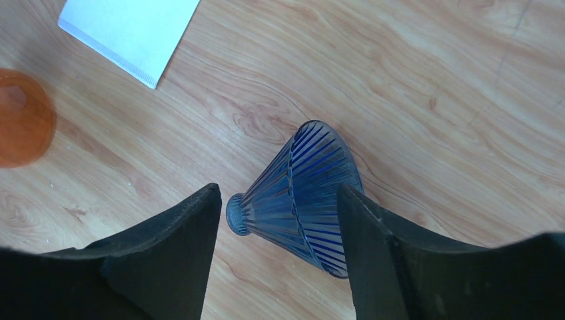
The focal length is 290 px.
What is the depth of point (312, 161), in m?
0.174
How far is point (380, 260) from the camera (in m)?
0.086
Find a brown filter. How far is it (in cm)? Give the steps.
Pixel: (26, 108)
Opposite edges: (27, 76), (27, 163)
Size in the image = 163 − 76 = 87 px
Actual size ≈ 8.0 cm
Distance from the camera = focal length × actual size ÷ size in the image = 290 × 8.0 ÷ 87 = 26.7 cm
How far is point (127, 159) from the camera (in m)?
0.247
